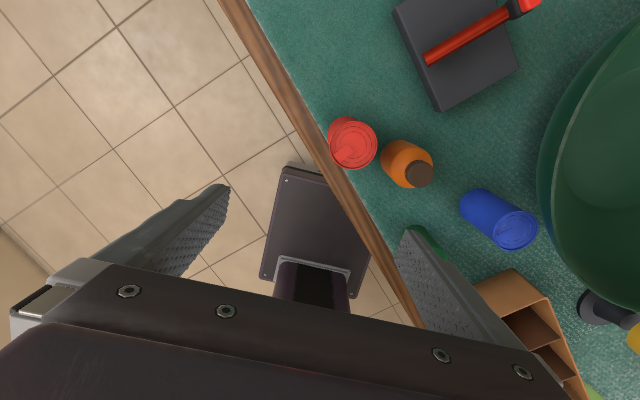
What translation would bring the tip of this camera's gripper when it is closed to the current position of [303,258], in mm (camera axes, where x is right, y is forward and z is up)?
(-59, 903, -201)

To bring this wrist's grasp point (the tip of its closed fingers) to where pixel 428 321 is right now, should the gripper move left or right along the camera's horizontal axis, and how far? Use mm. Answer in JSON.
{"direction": "right", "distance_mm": 52}

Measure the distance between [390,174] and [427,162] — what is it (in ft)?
0.170

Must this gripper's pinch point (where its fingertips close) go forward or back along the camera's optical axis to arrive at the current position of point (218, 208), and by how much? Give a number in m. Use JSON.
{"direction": "back", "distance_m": 0.026}

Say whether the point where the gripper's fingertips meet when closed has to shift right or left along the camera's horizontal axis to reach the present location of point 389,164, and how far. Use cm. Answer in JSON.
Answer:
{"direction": "right", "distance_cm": 10.2}

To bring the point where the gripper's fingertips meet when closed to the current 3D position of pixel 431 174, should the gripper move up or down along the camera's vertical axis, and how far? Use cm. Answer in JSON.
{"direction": "up", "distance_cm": 4.8}

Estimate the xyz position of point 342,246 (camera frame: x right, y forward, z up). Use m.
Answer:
(0.082, 1.073, -0.170)

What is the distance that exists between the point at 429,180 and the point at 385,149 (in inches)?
4.37

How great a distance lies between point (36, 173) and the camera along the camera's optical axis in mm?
1234

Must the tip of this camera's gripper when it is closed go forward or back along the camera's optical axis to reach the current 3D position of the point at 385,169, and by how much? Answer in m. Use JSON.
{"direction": "forward", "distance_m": 0.265}

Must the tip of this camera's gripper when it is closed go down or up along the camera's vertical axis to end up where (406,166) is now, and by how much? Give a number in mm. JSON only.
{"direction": "up", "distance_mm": 61}

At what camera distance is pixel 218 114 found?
1.157m

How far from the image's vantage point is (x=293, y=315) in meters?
0.068

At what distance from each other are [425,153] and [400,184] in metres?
0.053

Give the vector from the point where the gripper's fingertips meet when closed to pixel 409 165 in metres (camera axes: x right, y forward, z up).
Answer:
(0.118, 0.195, 0.061)

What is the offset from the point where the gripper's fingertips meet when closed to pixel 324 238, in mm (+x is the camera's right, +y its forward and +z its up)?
(19, 877, -123)

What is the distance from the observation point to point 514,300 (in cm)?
49.1

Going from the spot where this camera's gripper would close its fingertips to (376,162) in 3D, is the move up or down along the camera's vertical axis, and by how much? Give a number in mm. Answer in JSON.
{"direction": "up", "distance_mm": 78}

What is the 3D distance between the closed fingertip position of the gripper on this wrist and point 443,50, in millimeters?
327

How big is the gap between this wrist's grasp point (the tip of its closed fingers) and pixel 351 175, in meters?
0.324
